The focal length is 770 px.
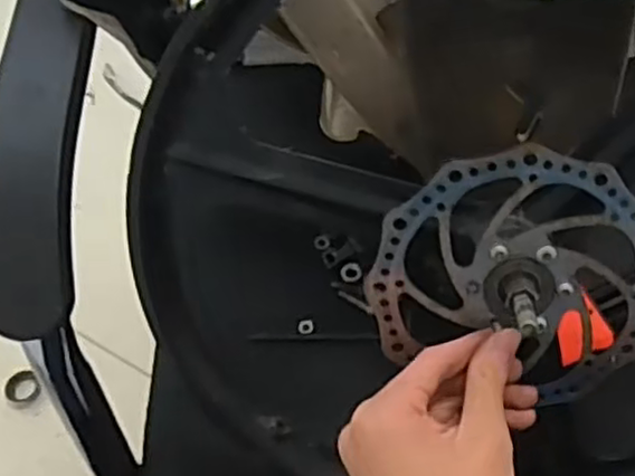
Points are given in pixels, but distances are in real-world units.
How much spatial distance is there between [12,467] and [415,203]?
0.86m

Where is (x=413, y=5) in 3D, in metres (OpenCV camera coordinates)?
(0.054, -0.129, 0.418)

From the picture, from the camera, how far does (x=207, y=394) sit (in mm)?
485

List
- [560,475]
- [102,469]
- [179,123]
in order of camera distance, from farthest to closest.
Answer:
[102,469] > [560,475] > [179,123]

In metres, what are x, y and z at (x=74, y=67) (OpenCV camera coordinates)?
(-0.132, -0.096, 0.457)

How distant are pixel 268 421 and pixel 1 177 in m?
0.21

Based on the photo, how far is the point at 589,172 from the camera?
14.00 inches

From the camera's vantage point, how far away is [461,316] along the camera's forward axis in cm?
39.8

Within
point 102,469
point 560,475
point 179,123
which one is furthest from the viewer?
point 102,469

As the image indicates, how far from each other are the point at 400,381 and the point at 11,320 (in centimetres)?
20.9

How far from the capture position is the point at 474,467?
1.108ft

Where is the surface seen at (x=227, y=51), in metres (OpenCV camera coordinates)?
(-0.044, -0.096, 0.405)

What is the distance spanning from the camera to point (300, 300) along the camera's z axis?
60.0 centimetres

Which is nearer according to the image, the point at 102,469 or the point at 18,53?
the point at 18,53

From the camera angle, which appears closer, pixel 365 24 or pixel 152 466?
pixel 365 24

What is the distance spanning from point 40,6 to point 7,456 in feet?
2.48

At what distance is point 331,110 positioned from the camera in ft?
1.82

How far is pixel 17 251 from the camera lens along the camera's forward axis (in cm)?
43.1

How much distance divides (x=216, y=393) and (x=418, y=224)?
0.602 feet

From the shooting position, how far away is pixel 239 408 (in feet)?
1.62

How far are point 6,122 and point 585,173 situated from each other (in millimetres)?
302

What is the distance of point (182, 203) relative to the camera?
44.6cm
